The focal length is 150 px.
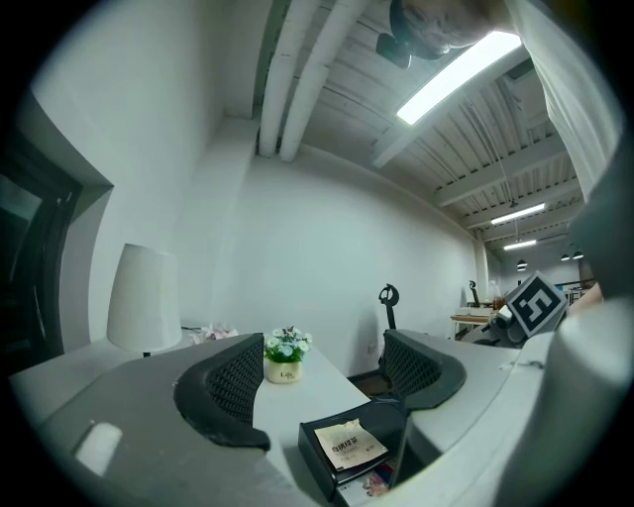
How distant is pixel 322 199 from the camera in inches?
59.13

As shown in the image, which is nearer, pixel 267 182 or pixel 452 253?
pixel 267 182

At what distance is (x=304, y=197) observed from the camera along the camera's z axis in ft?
4.717

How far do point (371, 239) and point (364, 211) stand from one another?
339mm

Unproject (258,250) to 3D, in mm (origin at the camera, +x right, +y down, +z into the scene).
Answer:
(-510, -32, 1215)

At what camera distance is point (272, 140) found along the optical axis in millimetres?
1189

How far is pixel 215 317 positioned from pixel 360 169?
2.113 m

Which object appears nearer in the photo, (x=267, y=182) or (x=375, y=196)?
(x=267, y=182)

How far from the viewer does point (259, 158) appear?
1335mm

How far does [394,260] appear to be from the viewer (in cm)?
172.1

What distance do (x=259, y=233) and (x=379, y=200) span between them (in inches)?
59.66

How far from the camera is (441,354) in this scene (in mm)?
44

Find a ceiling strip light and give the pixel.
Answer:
(458, 76)

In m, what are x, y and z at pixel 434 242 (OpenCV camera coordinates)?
(1.941, -0.197, 2.129)

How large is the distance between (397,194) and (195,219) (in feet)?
7.833

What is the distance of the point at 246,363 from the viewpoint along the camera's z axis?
67 millimetres

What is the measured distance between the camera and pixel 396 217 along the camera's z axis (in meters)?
1.860

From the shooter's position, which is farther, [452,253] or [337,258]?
[452,253]
